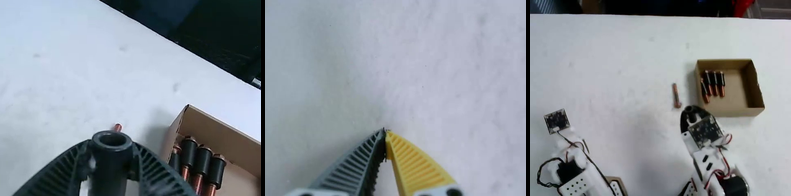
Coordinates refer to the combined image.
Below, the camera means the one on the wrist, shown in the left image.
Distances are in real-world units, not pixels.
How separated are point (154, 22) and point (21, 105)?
334 millimetres

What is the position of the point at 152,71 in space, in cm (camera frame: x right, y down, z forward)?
(3.7, -4.3, 41.8)

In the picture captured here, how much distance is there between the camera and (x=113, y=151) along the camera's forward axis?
115 mm

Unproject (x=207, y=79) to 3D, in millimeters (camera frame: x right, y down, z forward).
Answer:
(134, -32, 451)

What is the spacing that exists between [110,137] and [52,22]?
348 millimetres

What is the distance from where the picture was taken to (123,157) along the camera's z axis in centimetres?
11.8

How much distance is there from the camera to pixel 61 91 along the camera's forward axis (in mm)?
330

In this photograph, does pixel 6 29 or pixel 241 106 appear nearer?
pixel 6 29

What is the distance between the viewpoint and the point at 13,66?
332 millimetres

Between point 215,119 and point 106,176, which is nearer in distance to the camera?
point 106,176

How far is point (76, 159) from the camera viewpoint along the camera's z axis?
111 mm

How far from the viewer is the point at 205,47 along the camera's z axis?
691 mm

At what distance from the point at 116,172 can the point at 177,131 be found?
0.18 metres

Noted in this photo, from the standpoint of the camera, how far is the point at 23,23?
0.40 m

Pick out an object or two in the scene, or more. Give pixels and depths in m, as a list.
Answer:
- black sleeve (108,182): 0.123 m

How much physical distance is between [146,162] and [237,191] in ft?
0.82

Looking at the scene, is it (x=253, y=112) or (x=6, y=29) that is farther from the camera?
(x=253, y=112)

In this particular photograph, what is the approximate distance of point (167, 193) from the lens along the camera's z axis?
9.1 cm
